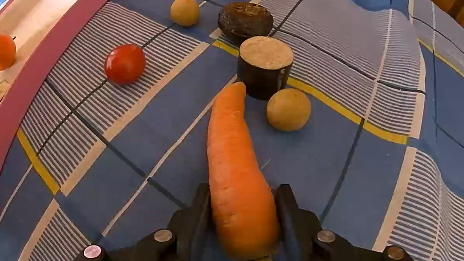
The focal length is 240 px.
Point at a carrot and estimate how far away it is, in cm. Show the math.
Position in the image: (239, 163)
Edge pixels: (208, 179), (259, 168)
Span in the image = sqrt((259 - 208)**2 + (179 - 168)**2) = 52 px
True span ~ 2.5 cm
Distance from the camera = focal length * true span / span in the image = 240 * 2.5 / 52 = 11.5 cm
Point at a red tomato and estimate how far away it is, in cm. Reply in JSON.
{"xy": [125, 64], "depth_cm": 14.2}
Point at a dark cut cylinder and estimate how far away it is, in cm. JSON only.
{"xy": [266, 68], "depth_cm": 13.8}
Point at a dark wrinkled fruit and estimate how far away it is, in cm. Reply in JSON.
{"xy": [246, 18], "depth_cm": 16.8}
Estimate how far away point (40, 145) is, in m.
0.124
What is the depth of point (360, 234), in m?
0.116
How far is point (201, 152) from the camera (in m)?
0.136
